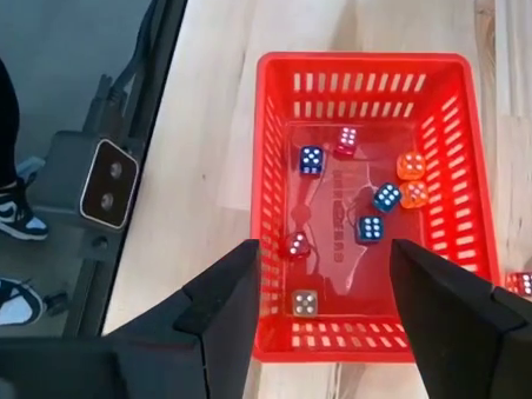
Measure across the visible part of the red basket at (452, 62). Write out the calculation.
Real span ~ 15.3 cm
Opposite edges: (373, 53), (373, 361)
Apparent span = 361 - 53 = 308 px
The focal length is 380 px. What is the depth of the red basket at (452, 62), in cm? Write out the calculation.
Distance = focal length * real span / apparent span = 380 * 15.3 / 308 = 18.9 cm
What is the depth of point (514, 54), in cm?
27.2
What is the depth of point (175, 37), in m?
0.278
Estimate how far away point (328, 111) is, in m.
0.244
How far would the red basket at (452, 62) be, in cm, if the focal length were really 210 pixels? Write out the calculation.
Distance = focal length * real span / apparent span = 210 * 15.3 / 308 = 10.4 cm
